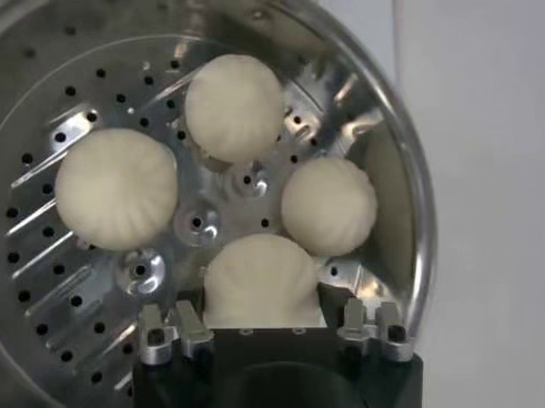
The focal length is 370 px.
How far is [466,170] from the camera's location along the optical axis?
1.623 feet

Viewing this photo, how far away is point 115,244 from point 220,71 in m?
0.131

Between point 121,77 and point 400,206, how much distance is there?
0.217 metres

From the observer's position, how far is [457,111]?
49.3 centimetres

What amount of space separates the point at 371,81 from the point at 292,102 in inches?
2.98

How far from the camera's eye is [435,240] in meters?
0.254

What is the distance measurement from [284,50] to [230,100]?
7.1cm

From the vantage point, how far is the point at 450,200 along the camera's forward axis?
0.484m

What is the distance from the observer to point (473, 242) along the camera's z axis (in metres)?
0.494

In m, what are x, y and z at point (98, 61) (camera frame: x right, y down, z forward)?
(-0.123, -0.101, 0.252)

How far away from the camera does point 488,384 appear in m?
0.464

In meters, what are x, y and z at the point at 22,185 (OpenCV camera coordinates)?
(-0.160, -0.012, 0.224)

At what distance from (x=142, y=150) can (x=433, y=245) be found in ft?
0.651

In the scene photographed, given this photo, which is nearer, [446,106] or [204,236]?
[204,236]

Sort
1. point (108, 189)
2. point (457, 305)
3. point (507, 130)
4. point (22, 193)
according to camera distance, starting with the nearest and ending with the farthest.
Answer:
point (108, 189) → point (22, 193) → point (457, 305) → point (507, 130)

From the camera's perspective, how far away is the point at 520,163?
532mm

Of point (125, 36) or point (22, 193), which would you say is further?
point (125, 36)

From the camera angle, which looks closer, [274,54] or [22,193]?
[22,193]

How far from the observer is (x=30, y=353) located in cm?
20.8

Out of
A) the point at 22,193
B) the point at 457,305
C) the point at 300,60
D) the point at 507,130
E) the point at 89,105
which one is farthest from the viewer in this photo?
the point at 507,130

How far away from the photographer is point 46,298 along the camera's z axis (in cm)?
21.9

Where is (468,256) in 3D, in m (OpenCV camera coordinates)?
(0.252, 0.068, 0.488)

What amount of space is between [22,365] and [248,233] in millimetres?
163
